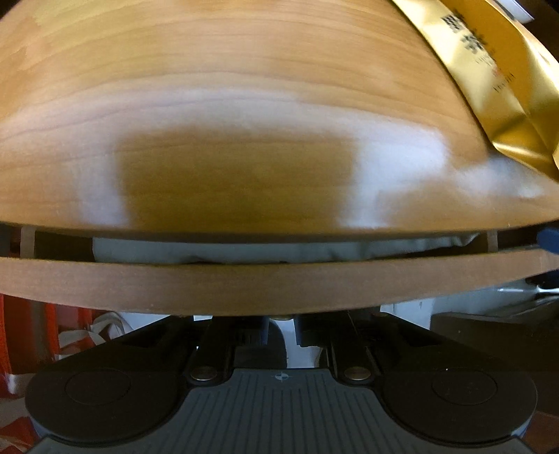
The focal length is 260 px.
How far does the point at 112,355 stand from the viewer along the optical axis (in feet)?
0.201

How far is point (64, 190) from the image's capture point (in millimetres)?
53

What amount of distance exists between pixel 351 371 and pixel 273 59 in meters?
0.093

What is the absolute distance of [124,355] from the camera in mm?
62

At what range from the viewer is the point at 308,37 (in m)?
0.070

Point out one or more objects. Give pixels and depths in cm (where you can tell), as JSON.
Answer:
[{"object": "drawer", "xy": [244, 283], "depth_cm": 5.5}, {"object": "small brass knob", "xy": [280, 318]}, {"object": "table", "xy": [209, 104], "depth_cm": 6.1}]

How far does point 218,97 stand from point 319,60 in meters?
0.036

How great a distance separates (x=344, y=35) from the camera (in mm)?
72

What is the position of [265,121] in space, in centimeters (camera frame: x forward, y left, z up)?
(6.3, 0.3, 2.9)

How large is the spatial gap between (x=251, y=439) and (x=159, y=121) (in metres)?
0.078

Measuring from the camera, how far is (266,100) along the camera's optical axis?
6.3cm

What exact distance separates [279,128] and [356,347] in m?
0.065

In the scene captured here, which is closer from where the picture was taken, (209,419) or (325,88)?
(209,419)

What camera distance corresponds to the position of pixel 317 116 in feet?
0.215

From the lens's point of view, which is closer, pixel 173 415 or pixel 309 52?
pixel 173 415

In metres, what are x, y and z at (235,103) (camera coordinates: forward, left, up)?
(0.062, 0.011, 0.035)

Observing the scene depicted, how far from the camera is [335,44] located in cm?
7.1
